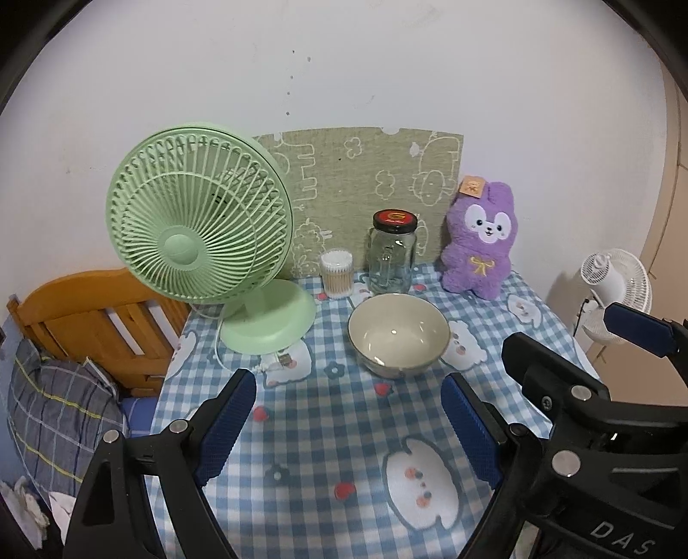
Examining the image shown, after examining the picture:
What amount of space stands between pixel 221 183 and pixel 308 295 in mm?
288

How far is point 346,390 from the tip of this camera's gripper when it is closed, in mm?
212

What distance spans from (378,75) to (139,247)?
1.328 ft

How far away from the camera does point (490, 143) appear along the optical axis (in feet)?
1.254

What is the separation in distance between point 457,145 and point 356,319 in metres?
0.360

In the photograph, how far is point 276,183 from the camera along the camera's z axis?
214mm

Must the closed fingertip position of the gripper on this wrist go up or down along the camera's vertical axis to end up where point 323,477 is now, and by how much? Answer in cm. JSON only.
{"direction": "down", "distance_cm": 15.6}

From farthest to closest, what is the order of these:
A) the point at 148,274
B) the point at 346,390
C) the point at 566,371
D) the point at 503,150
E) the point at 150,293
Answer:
the point at 150,293, the point at 503,150, the point at 346,390, the point at 148,274, the point at 566,371

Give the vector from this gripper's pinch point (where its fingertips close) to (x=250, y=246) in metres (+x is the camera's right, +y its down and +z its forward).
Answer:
(-0.091, -0.086, 0.104)

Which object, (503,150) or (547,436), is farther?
(503,150)

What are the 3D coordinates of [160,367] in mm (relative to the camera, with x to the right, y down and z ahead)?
(-527, 190, 595)

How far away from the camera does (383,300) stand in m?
0.360

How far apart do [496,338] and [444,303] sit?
11.5 centimetres

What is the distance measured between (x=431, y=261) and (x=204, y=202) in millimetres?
460

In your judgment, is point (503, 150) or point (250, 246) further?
point (503, 150)

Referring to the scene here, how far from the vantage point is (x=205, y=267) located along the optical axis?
23.1 centimetres

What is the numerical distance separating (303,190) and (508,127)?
1.374 feet

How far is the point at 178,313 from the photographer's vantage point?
0.480 meters

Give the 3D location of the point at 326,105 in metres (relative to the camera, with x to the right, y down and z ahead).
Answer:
(-0.032, -0.301, 0.326)

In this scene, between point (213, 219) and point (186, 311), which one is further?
point (186, 311)

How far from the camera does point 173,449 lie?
0.058 m

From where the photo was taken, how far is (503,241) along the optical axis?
0.400m

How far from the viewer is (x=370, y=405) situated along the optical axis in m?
0.308

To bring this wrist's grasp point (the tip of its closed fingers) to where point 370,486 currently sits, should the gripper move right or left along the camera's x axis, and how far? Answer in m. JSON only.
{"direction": "right", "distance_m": 0.025}

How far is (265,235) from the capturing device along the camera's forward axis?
240 millimetres

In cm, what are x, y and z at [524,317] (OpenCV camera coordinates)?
(32.2, 3.0, 40.1)

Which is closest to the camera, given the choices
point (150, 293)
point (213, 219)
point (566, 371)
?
point (566, 371)
